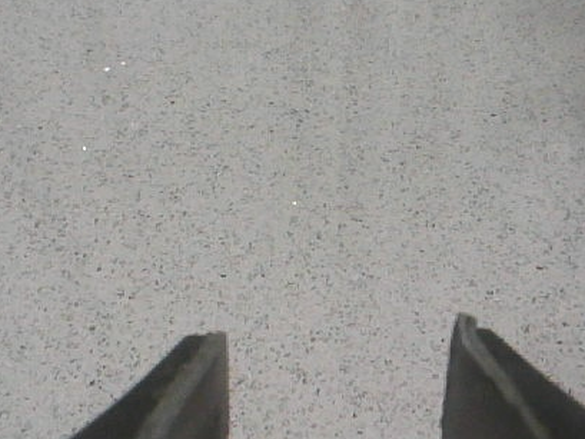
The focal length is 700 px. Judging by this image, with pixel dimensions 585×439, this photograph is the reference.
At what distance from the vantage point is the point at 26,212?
1.317 feet

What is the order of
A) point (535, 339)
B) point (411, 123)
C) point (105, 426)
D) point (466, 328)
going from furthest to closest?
point (411, 123), point (535, 339), point (466, 328), point (105, 426)

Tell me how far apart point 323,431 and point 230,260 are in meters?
0.105

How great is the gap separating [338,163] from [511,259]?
11.5 centimetres

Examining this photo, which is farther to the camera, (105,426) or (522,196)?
(522,196)

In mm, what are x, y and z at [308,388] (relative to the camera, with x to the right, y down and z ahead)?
(7, 77, 322)

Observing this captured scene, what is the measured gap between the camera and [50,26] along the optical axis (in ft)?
1.683

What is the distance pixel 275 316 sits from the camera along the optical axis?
34.7 centimetres

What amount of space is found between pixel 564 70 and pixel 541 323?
20.0cm

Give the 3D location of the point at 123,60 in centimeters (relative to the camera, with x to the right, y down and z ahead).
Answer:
(-11.4, -10.8, 48.5)

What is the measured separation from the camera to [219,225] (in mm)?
387

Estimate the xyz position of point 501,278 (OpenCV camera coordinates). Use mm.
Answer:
(107, 30, 354)

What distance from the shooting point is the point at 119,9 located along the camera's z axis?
1.717ft

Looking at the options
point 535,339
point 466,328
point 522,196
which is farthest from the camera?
point 522,196

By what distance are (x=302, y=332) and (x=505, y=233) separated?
124 mm

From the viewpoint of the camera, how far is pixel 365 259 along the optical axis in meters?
0.367

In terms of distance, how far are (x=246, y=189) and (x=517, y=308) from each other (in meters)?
0.162

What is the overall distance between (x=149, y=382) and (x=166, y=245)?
11.23 inches

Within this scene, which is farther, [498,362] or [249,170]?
[249,170]

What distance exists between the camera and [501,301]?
345 millimetres

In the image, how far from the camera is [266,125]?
0.437 meters

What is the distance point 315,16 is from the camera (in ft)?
1.665

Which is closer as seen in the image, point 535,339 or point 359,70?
point 535,339
